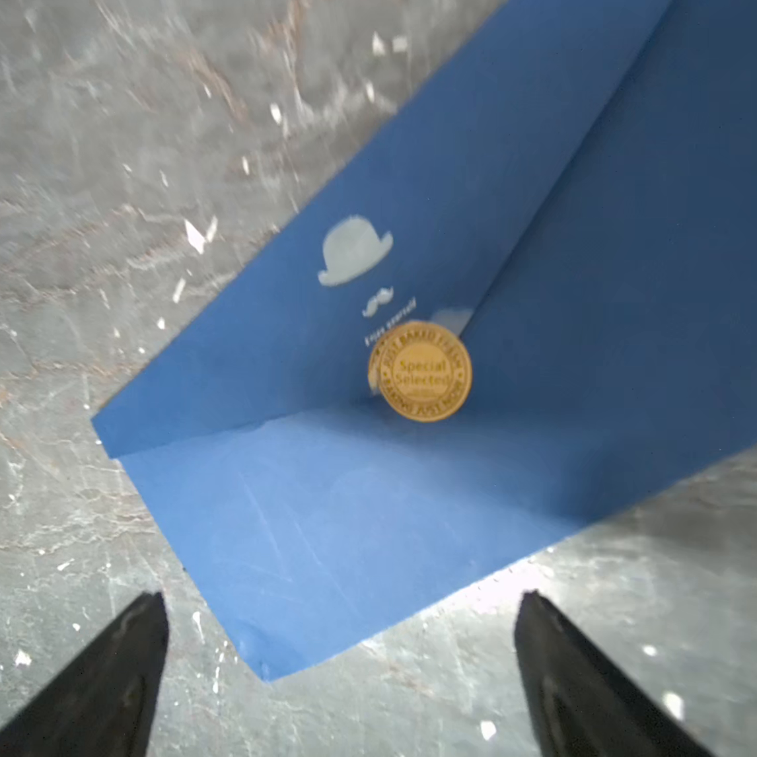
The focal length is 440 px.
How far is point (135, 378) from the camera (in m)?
0.15
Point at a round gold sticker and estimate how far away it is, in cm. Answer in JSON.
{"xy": [421, 370], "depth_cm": 12.0}
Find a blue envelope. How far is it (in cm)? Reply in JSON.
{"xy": [629, 308], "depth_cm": 10.2}
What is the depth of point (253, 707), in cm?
16.1
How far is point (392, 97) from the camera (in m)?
0.11
